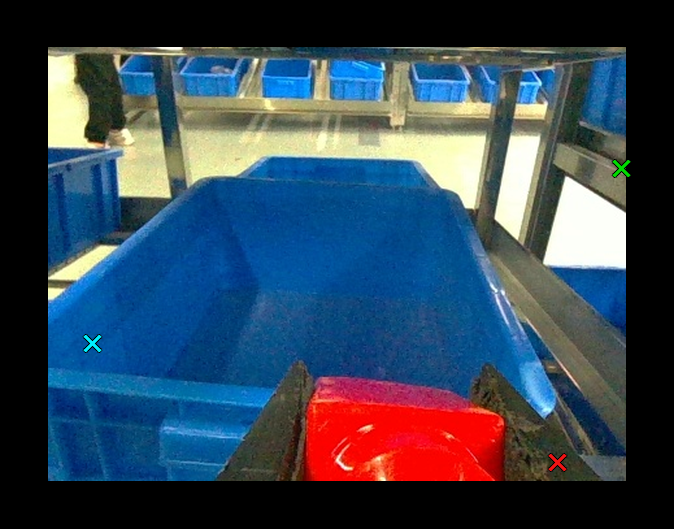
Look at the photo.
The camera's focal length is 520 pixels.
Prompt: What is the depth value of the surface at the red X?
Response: 7.1 centimeters

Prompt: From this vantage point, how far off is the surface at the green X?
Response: 78.8 centimeters

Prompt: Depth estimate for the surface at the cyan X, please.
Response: 38.8 centimeters

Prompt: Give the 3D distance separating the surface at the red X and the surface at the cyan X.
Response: 38.2 centimeters

